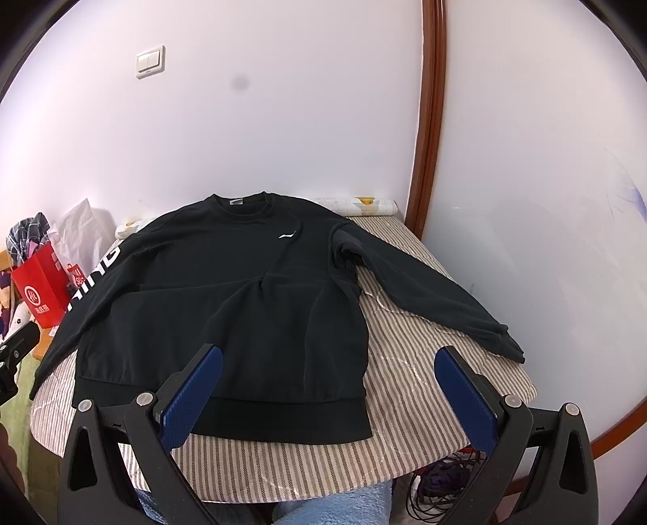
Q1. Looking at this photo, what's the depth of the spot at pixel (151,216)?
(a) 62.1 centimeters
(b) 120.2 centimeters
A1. (a)

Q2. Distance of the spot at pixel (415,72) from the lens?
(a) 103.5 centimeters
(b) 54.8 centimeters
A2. (b)

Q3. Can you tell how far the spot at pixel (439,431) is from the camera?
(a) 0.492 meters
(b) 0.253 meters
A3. (b)

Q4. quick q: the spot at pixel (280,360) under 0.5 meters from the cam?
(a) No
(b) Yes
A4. (b)

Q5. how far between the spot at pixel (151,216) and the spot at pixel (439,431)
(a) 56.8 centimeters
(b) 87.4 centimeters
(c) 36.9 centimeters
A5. (b)

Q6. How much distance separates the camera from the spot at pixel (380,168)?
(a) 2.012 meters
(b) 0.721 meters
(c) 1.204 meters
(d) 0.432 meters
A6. (b)

